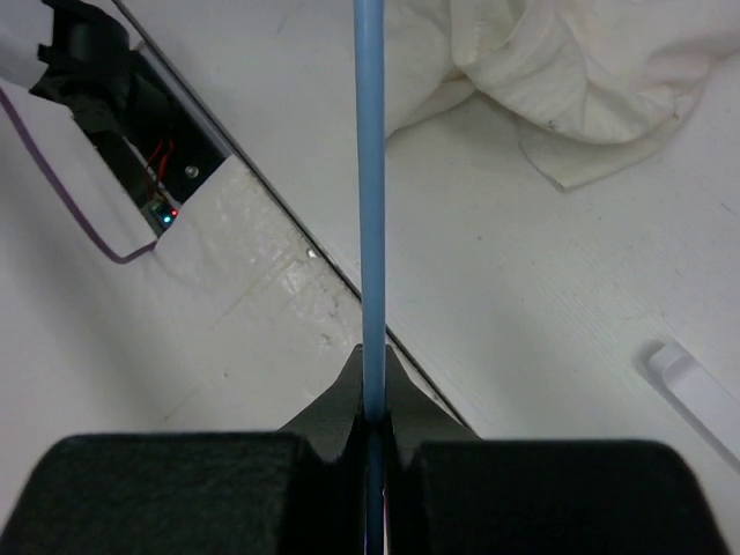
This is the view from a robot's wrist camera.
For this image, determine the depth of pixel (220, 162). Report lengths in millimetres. 481
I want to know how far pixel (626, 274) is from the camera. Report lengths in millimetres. 376
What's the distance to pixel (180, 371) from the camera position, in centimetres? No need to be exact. 47
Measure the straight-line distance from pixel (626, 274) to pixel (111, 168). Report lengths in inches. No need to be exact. 22
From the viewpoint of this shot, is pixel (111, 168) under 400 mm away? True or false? False.
